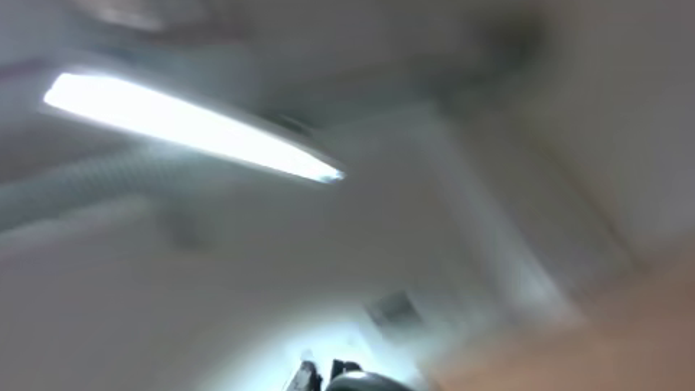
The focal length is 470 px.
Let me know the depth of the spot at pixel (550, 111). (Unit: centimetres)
249cm.
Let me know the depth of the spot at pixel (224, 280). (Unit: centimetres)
234cm.
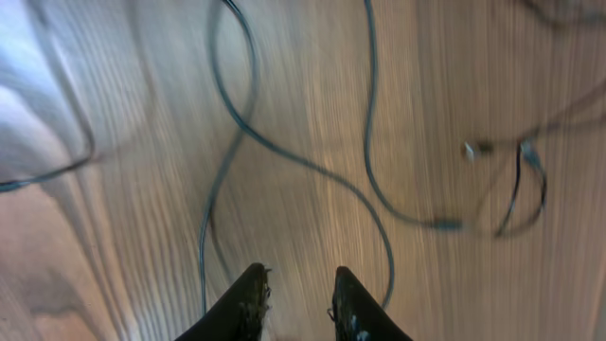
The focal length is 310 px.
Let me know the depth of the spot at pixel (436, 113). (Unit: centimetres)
30cm.
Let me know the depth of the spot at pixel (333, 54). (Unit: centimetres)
27cm.
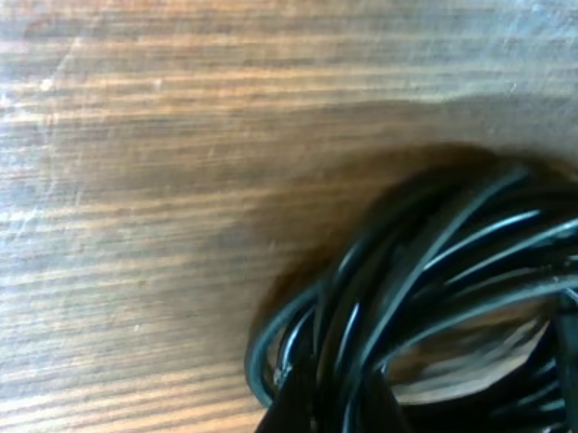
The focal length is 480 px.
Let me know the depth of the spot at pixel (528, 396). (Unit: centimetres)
11cm.
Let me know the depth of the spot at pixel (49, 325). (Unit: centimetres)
9cm.
